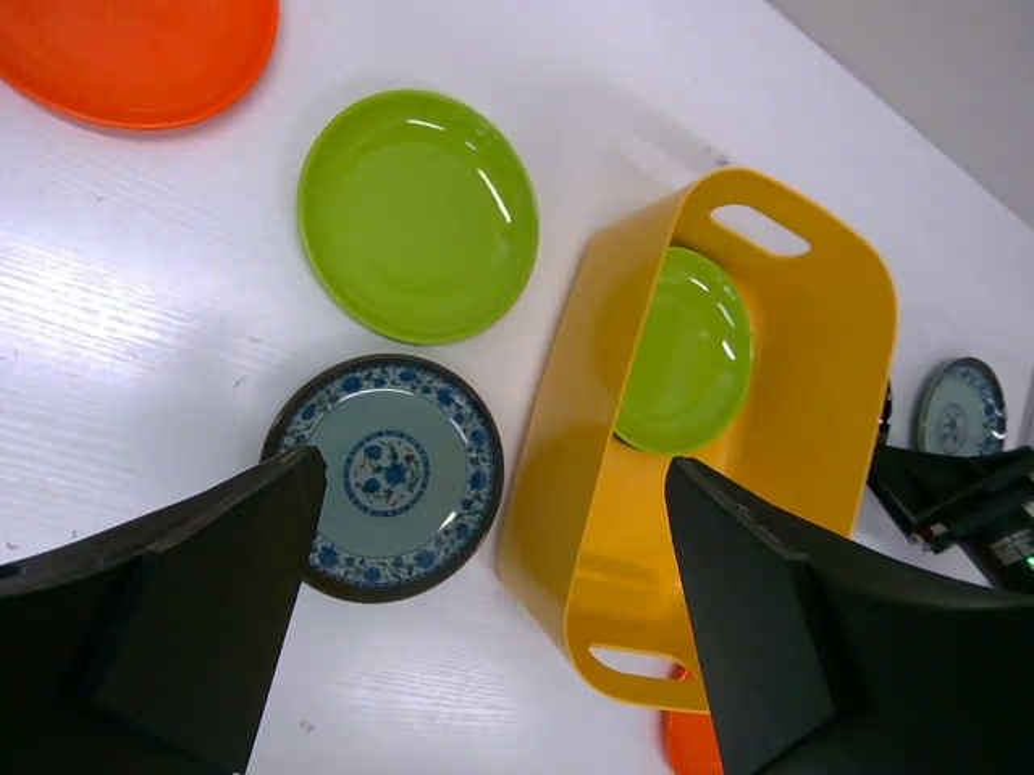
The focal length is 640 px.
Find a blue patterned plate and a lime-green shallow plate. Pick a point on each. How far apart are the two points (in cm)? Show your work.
Blue patterned plate: at (404, 435), depth ≈ 39.5 cm
Lime-green shallow plate: at (417, 217), depth ≈ 38.9 cm
Gap in the image plane ≈ 13.4 cm
Depth gap = 39.5 - 38.9 = 0.6 cm
Distance = sqrt(gap in the image plane^2 + depth gap^2) = sqrt(13.4^2 + 0.6^2) = 13.4 cm
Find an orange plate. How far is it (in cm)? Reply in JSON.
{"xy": [117, 63], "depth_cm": 31.6}
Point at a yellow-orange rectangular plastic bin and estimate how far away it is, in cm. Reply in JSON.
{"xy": [626, 585], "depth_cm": 48.1}
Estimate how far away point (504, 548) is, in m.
0.41
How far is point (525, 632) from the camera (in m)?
0.45
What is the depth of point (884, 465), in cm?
51.2
